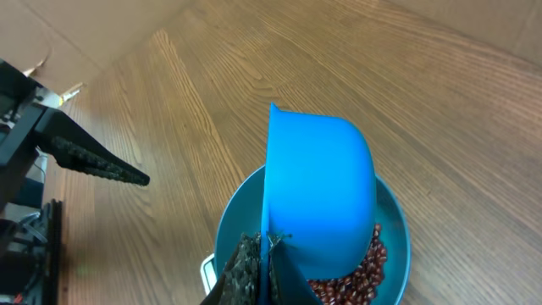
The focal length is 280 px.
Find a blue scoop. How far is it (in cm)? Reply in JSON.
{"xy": [320, 182], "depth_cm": 9.5}
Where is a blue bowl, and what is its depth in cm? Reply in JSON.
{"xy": [241, 216], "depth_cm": 29.0}
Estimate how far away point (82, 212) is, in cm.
53.2
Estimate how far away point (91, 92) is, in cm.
79.4
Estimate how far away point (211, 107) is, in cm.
53.3
